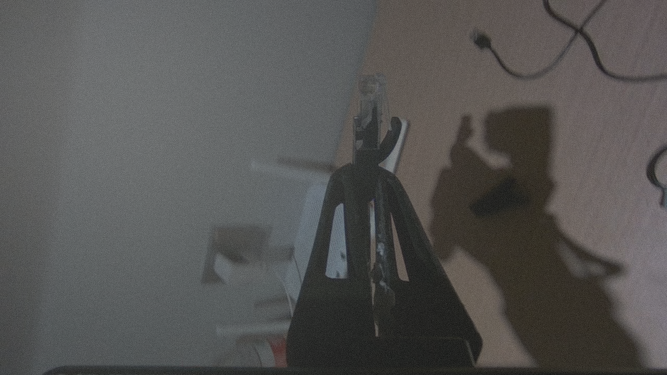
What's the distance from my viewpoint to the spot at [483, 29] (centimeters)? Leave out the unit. 44.4
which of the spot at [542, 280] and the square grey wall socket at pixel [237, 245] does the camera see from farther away square grey wall socket at pixel [237, 245]
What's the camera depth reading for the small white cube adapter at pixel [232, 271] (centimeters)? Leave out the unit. 47.3
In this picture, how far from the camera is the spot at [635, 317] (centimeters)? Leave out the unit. 30.9
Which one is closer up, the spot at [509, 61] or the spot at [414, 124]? spot at [509, 61]
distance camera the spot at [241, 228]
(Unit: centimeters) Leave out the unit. 49.8
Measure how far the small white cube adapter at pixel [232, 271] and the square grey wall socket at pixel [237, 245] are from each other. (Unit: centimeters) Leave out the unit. 4.3
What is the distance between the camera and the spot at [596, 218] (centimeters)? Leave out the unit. 33.7
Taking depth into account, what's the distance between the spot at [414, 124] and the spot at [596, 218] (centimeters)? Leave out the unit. 25.9
